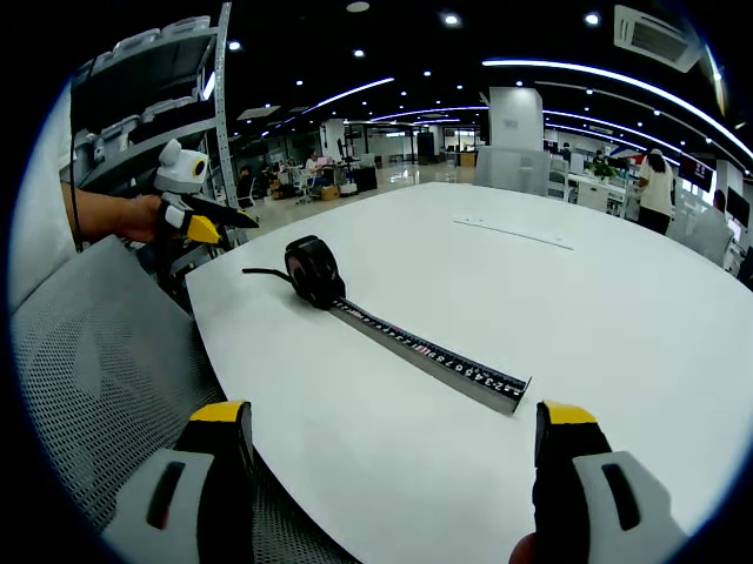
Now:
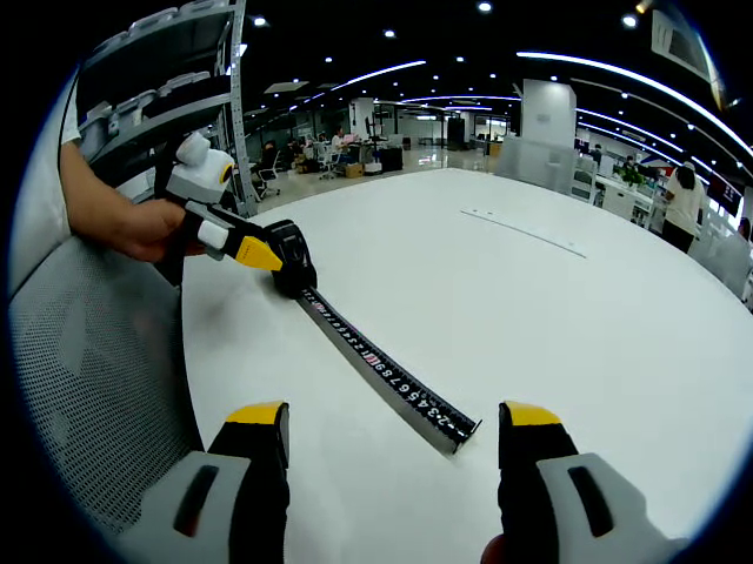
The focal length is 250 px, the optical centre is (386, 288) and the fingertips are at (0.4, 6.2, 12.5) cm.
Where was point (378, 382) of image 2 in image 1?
[433, 368]
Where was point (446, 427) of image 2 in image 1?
[503, 390]
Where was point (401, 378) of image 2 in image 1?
[454, 361]
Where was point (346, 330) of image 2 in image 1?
[389, 330]
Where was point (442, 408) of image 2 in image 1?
[495, 377]
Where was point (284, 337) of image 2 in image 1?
[323, 345]
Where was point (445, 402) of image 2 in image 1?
[496, 371]
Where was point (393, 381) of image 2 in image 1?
[448, 364]
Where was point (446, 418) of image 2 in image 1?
[501, 384]
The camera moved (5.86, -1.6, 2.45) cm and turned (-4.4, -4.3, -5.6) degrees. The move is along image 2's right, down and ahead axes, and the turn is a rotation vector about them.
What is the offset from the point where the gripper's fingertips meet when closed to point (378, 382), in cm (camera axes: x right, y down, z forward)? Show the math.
In image 1: (433, 368)
Lens distortion: small
Without the rotation = (433, 368) rotated by (4.4, 4.3, 5.6) degrees = (444, 353)
Parallax in x = 444 − 378 = 66 px
Pixels from centre = 444 − 386 = 58 px
Depth = (focal length × move right − pixels from centre × move ahead) / parallax = (250 × 5.86 − 58 × 2.45) / 66 = (1465 − 142.1) / 66 = 1322.9 / 66 = 20.0 cm
Right of the camera ≈ -0.7 cm
Down from the camera ≈ 7.9 cm
Offset = (right, down, depth) − fingertips = (-0.7, 7.9, 20.0) − (0.4, 6.2, 12.5) = (-1.1, 1.7, 7.5) cm
Between the fingers? no
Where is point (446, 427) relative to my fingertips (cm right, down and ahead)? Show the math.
In image 1: (503, 390)
Lens distortion: too large to triangulate
Depth by eye ≈ 14.7 cm
Right of the camera ≈ 4.1 cm
Down from the camera ≈ 9.4 cm
Offset = (right, down, depth) − fingertips = (4.1, 9.4, 14.7) − (0.4, 6.2, 12.5) = (3.7, 3.2, 2.2) cm
Between the fingers? no
